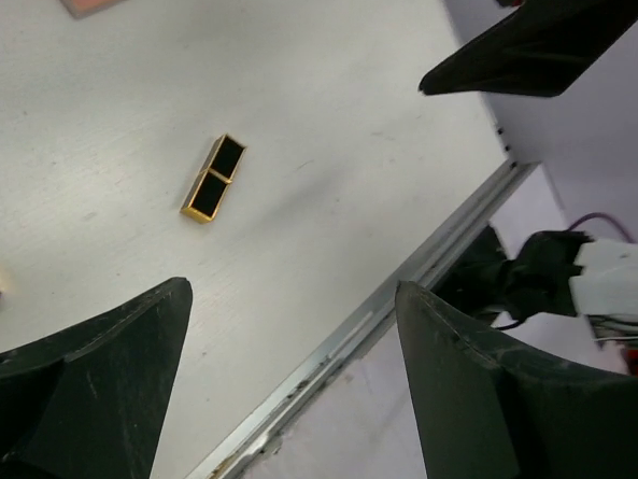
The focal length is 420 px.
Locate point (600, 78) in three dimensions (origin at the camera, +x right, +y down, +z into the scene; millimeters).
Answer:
(381, -218, 577)

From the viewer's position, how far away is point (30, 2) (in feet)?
0.98

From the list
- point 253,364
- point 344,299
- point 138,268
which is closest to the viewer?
point 138,268

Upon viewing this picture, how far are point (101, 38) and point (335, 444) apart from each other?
0.41 m

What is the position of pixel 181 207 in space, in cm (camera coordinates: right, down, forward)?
(-11.4, -2.7, 34.7)

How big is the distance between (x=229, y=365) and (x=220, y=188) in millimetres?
149

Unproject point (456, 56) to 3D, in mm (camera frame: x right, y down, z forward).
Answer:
(63, -83, 194)

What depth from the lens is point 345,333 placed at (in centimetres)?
43.4

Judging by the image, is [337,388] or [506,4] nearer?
[506,4]

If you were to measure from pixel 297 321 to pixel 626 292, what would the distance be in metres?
0.30

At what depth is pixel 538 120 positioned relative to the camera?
0.66 metres

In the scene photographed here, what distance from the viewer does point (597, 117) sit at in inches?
23.94

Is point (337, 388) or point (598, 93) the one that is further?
point (598, 93)

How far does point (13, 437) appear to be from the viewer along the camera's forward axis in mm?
61

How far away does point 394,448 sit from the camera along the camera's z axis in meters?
0.45

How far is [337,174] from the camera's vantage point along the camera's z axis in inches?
17.68

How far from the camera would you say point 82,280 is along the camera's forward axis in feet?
0.98

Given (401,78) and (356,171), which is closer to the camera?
(356,171)

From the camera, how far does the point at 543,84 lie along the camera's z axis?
216 mm

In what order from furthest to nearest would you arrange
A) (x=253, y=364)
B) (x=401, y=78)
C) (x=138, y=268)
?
(x=401, y=78) > (x=253, y=364) > (x=138, y=268)

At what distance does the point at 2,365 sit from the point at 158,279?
0.27 metres

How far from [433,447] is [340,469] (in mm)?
345

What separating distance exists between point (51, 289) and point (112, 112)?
0.14 m
